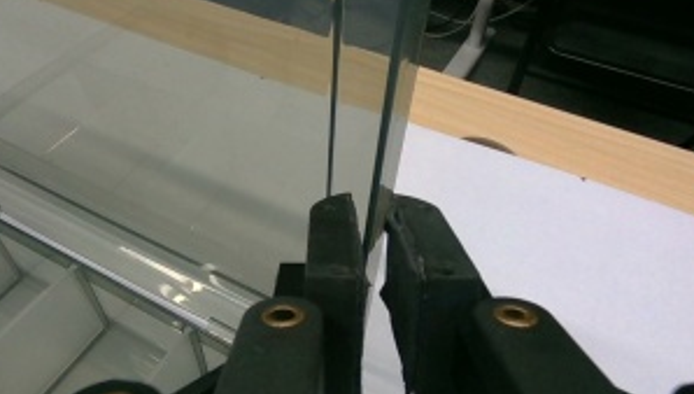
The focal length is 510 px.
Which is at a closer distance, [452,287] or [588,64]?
[452,287]

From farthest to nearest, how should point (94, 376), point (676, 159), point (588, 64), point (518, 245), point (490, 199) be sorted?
point (588, 64) > point (676, 159) > point (490, 199) > point (518, 245) > point (94, 376)

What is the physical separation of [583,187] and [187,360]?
0.710ft

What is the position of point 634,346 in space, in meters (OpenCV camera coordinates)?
(0.118, 0.062, 0.211)

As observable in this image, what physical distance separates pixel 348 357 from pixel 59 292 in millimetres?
132

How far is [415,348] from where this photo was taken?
76mm

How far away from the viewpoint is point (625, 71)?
85.3 cm

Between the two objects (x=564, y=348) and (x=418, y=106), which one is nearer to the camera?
(x=564, y=348)

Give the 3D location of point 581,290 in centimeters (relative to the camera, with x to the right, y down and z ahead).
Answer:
(10.4, 4.2, 22.8)

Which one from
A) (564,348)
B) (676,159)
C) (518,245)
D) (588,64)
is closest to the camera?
(564,348)

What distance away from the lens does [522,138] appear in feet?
1.116

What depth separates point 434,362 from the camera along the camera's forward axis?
76mm

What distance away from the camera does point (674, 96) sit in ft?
2.773

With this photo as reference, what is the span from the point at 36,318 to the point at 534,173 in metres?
0.240

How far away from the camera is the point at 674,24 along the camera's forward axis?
2.977ft

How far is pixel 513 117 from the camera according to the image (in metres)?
0.354

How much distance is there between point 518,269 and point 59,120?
0.642ft

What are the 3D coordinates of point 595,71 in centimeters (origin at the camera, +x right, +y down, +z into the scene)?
(41.8, -21.2, 87.2)

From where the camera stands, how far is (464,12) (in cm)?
176.2

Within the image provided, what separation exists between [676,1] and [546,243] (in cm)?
96.8

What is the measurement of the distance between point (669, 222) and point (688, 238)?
0.037 feet

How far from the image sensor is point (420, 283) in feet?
0.242

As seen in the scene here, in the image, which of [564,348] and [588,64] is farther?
[588,64]
